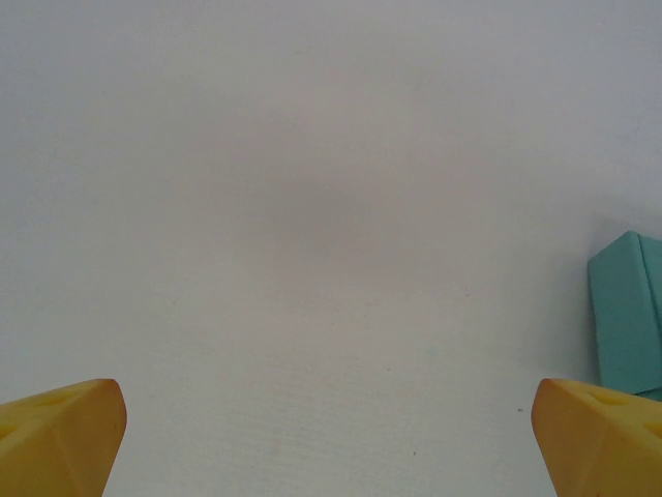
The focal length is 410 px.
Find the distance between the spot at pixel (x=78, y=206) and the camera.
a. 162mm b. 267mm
b
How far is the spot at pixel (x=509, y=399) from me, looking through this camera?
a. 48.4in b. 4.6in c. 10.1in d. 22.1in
c
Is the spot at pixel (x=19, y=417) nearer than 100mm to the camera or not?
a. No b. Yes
b
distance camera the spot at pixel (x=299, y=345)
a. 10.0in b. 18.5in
a
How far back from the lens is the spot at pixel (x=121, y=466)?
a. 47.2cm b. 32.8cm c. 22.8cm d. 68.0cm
c
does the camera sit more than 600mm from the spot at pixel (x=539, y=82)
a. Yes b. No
b
